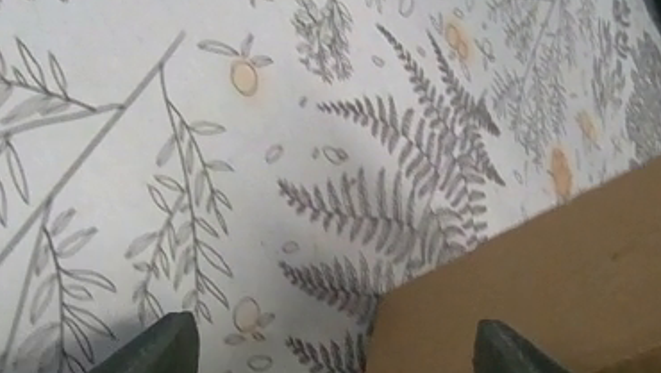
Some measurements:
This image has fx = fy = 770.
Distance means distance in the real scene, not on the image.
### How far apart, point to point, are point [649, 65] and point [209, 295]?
Roughly 36.2 cm.

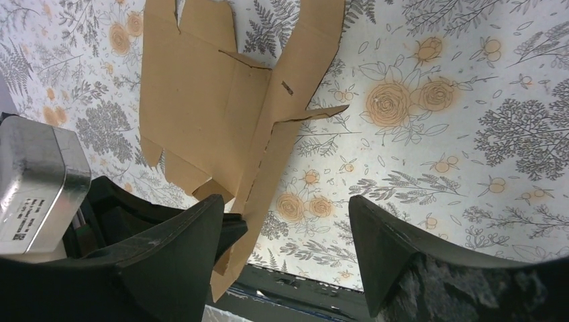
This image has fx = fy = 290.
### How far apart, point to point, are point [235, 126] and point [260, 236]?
Roughly 16.0 cm.

